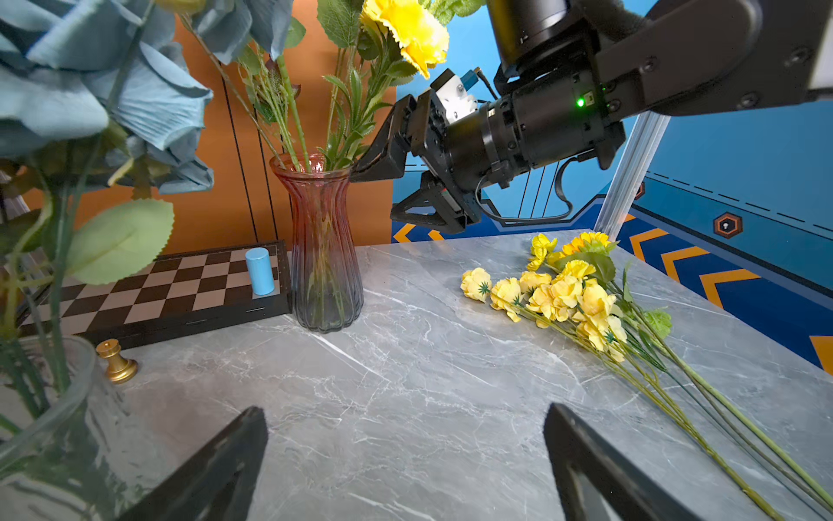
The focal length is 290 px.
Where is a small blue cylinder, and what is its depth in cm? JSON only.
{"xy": [258, 265], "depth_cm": 39.4}
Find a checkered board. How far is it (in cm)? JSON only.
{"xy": [189, 295], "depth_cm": 40.5}
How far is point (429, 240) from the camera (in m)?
0.684
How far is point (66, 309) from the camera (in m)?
0.370
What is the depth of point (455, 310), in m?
0.472
